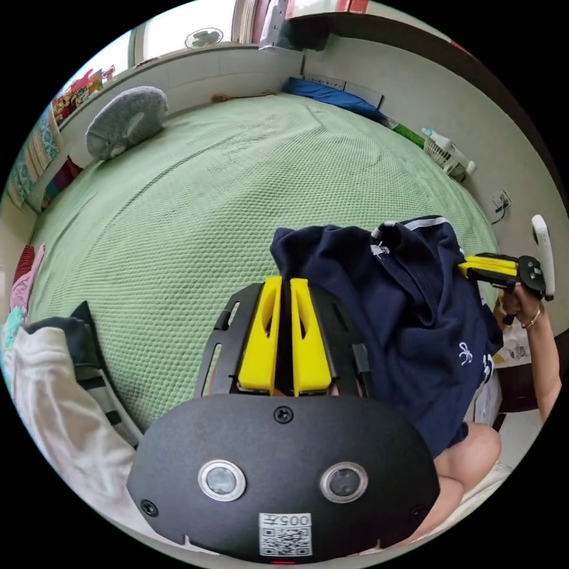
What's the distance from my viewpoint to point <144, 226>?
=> Approx. 0.182 m.
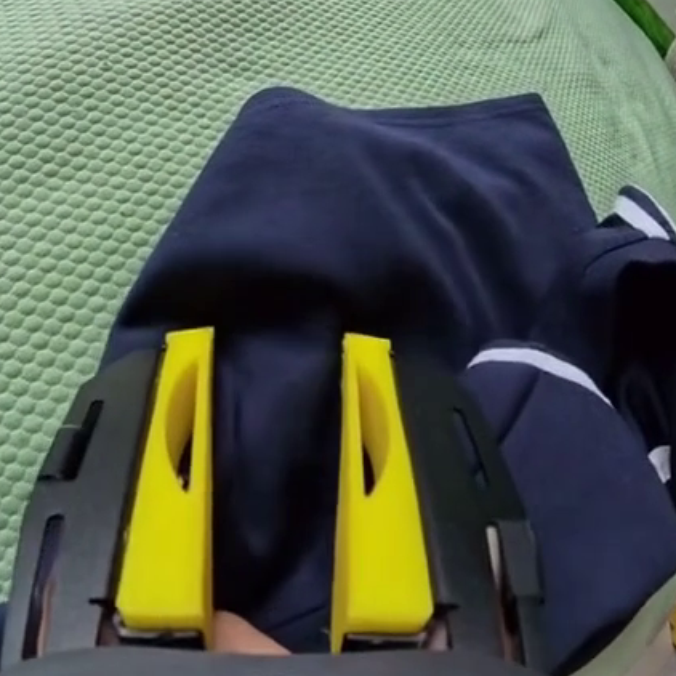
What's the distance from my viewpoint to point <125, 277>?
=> Approx. 0.149 m.
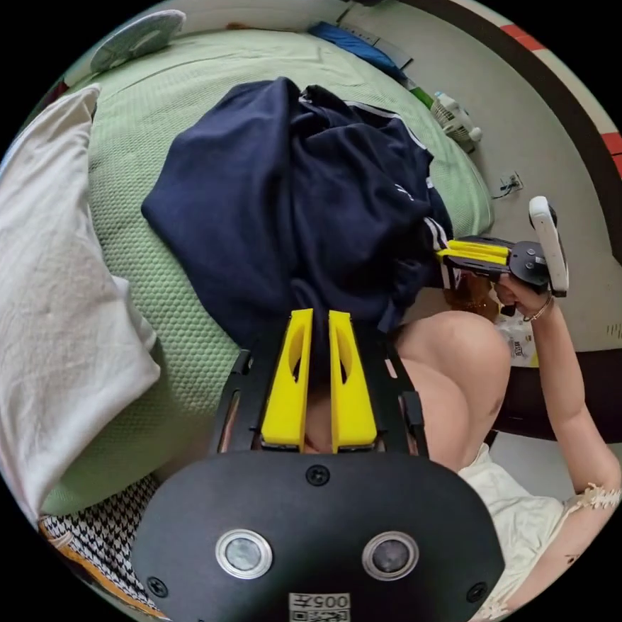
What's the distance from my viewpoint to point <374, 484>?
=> Approx. 0.040 m.
